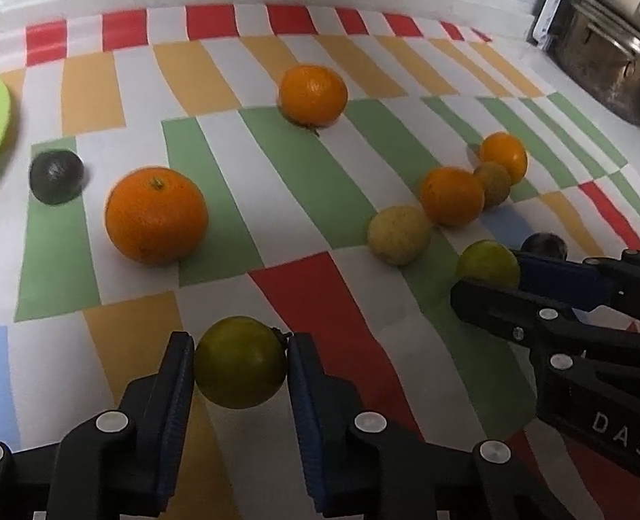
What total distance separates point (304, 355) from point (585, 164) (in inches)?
13.79

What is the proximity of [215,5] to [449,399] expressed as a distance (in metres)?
0.340

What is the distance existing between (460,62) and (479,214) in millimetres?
252

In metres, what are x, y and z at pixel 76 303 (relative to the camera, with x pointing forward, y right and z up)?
(0.144, -0.095, -0.018)

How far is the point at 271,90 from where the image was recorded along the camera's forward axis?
10.46 inches

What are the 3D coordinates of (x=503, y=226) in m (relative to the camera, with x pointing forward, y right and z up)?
(0.235, 0.112, 0.019)

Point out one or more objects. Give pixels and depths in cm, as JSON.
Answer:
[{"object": "large orange", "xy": [156, 214], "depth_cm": 14.5}, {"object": "yellow-green citrus fruit", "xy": [241, 360], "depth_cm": 11.3}, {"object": "striped cloth", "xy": [55, 252], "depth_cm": 15.4}]

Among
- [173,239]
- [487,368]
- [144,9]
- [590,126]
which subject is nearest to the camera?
[173,239]

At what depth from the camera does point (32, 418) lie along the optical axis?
4.44 inches

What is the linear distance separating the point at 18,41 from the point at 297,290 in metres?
0.290

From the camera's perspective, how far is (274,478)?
12.6 centimetres

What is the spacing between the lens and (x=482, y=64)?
40.2cm

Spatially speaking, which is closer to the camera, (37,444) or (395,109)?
(37,444)

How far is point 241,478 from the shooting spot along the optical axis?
0.124 meters

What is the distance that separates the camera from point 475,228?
8.92 inches

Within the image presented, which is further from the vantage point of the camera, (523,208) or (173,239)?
(523,208)

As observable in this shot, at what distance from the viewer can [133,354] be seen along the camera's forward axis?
0.139 metres

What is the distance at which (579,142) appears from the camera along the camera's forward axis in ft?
1.145
